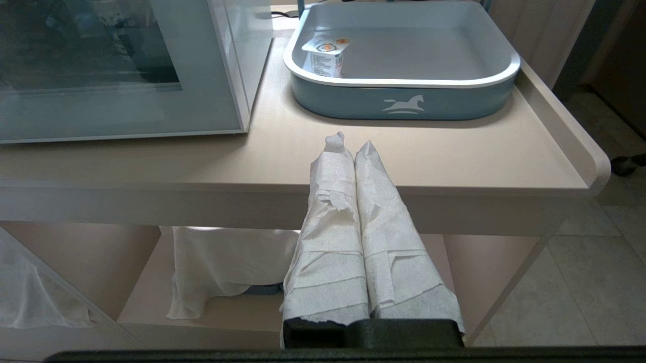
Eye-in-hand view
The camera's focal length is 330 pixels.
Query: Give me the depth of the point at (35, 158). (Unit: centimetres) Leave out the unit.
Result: 43.8
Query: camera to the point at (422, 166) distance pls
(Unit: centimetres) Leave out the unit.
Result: 39.9
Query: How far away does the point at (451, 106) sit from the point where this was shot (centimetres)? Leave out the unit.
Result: 44.4
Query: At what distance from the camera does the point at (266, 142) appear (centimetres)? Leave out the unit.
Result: 44.1
